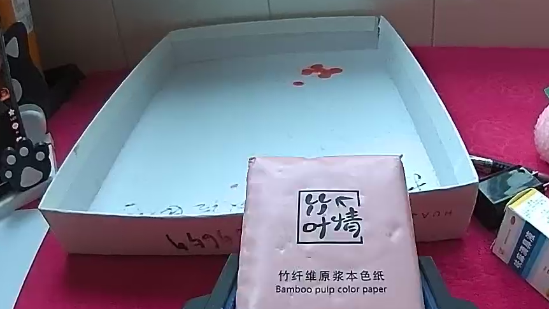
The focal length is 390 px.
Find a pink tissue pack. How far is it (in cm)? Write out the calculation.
Position in the image: (328, 298)
Opposite edges: (237, 280), (420, 276)
Apparent size = √((420 - 237)² + (280 - 276)²) = 183 px
Actual size ≈ 4.7 cm
Distance from the camera = focal length × actual size / apparent size = 390 × 4.7 / 183 = 10.0 cm
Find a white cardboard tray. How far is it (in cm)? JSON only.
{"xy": [155, 174], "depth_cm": 26.9}
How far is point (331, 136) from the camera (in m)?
0.298
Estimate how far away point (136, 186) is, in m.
0.259
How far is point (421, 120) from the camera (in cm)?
29.1
